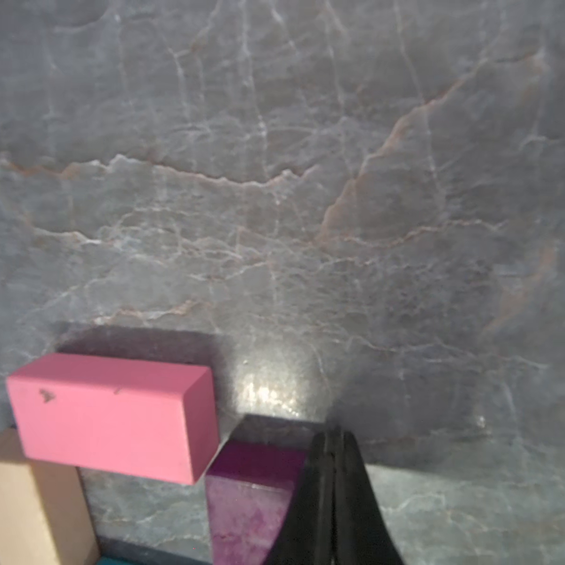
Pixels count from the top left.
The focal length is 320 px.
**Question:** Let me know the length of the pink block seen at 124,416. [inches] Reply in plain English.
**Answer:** Roughly 2.5 in at its longest.

